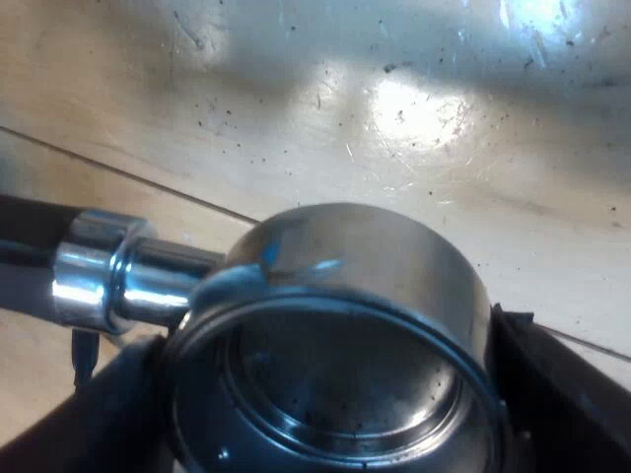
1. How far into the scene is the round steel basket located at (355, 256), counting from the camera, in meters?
0.101
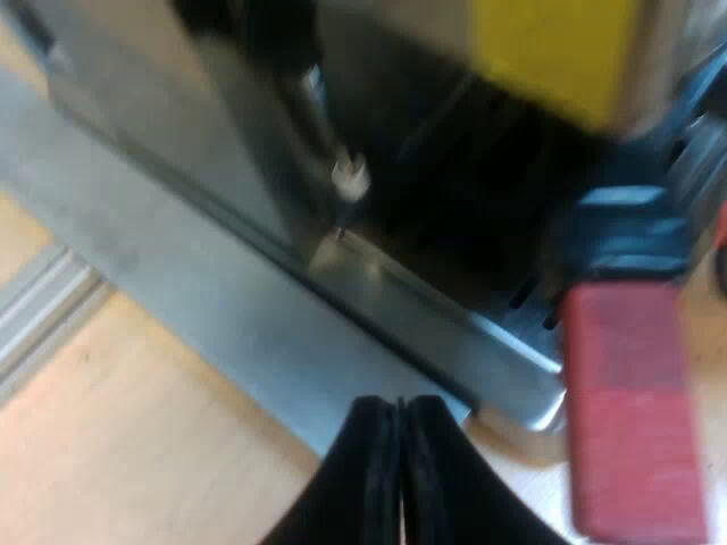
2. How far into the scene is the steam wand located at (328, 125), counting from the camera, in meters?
0.242
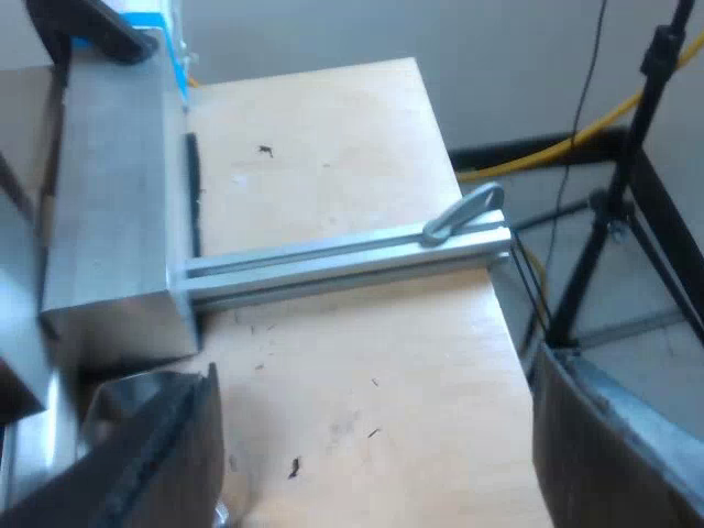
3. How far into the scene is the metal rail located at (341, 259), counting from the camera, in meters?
0.491
